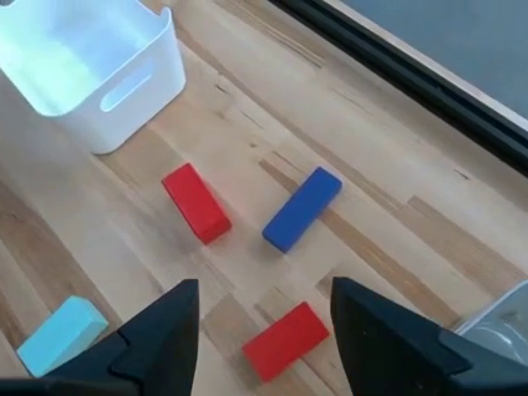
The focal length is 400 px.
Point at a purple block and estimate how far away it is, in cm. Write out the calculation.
Position in the image: (300, 208)
Endpoints: (272, 245), (332, 173)
Span in pixels = sqrt((332 - 272)^2 + (245 - 173)^2) = 94 px
Actual span: about 7.9 cm
Distance from the camera = focal length * actual span / span in pixels = 400 * 7.9 / 94 = 33.6 cm
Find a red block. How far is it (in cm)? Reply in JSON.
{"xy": [197, 203], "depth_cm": 33.1}
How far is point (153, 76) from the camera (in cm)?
35.2
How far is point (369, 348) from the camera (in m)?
0.08
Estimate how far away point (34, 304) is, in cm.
35.5
